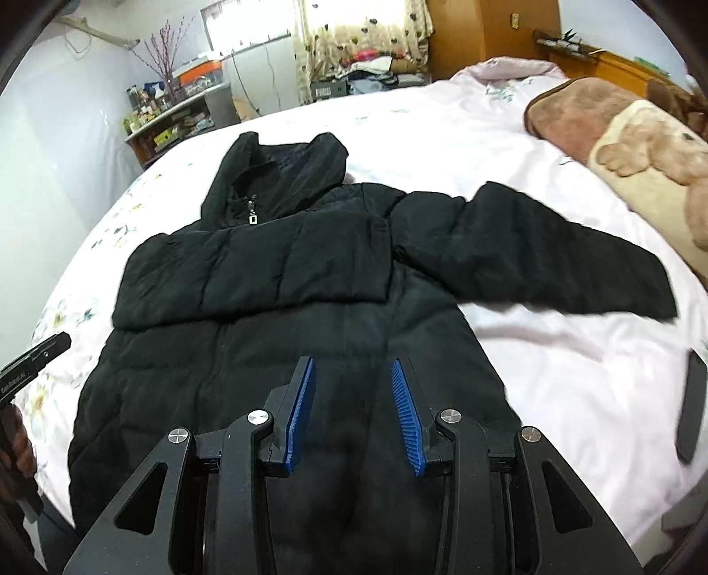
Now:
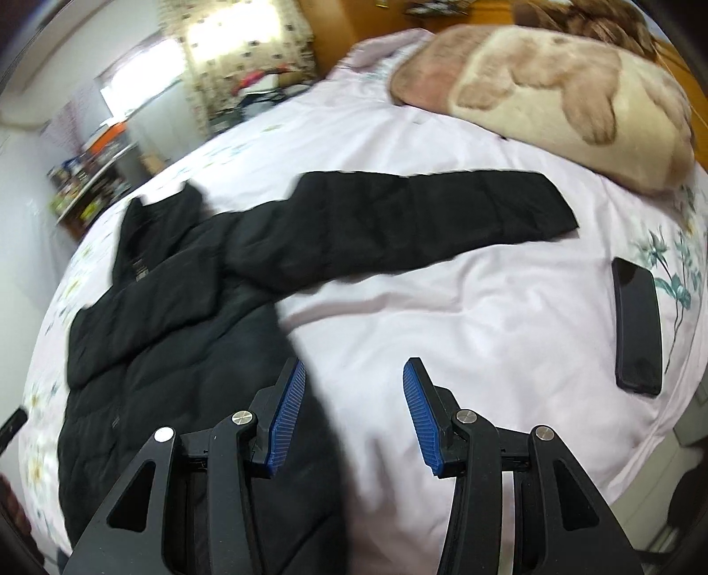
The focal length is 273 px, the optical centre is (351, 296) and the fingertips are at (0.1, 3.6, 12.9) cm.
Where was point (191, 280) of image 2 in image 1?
[357, 252]
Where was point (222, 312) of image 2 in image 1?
[394, 299]
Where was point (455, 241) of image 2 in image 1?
[611, 301]
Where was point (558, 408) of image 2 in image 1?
[648, 457]
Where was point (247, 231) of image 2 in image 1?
[427, 218]
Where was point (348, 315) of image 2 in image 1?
[527, 342]
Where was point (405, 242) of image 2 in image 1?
[581, 288]
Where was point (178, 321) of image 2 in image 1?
[330, 295]
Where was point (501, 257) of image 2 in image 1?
[634, 326]
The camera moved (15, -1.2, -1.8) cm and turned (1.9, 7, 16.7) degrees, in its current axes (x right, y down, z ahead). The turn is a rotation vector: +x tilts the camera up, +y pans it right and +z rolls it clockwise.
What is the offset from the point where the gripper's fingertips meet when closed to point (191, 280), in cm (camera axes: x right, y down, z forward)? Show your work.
Same point in image 1: (357, 252)
Lens distortion: too large to triangulate
Depth by eye: about 28.8 cm
Right of the camera: about -19.3 cm
Down from the camera: about -1.9 cm
Offset = (right, down, depth) - fingertips = (-19.3, -1.9, 28.8) - (0.1, 3.6, 12.9) = (-19.4, -5.5, 15.9) cm
Between the fingers? no
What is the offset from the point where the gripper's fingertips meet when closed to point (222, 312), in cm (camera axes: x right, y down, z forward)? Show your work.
Same point in image 1: (394, 299)
Lens distortion: too large to triangulate
Depth by eye: about 26.2 cm
Right of the camera: about -13.5 cm
Down from the camera: about 1.6 cm
Offset = (right, down, depth) - fingertips = (-13.5, 1.6, 26.2) - (0.1, 3.6, 12.9) = (-13.6, -2.0, 13.3) cm
Between the fingers? no
